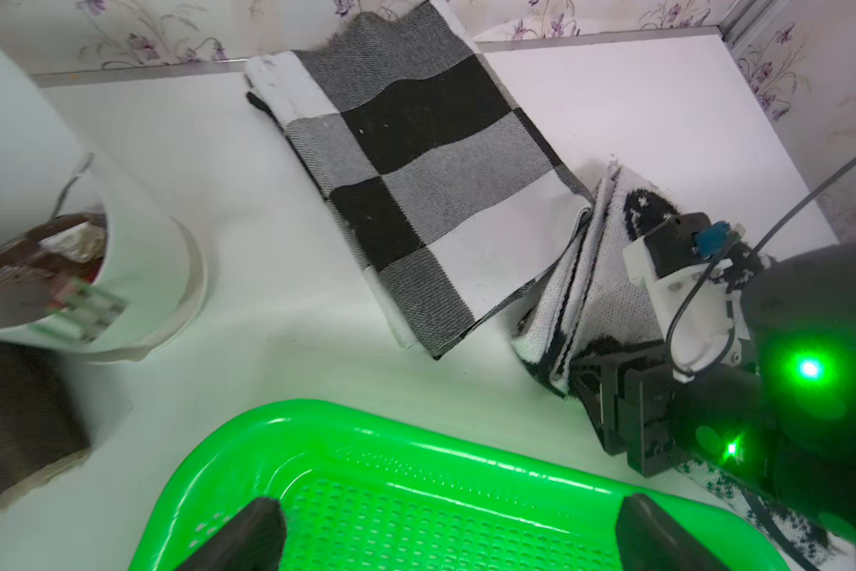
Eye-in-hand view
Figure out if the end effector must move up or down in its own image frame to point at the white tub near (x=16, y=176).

Up.

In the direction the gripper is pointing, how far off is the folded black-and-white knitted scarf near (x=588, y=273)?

254 mm.

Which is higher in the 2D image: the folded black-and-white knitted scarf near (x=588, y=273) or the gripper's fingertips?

The folded black-and-white knitted scarf near (x=588, y=273).

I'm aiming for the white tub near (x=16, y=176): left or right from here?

Left.

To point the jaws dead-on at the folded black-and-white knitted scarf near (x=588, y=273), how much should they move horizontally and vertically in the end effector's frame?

Right 123 mm; down 44 mm.

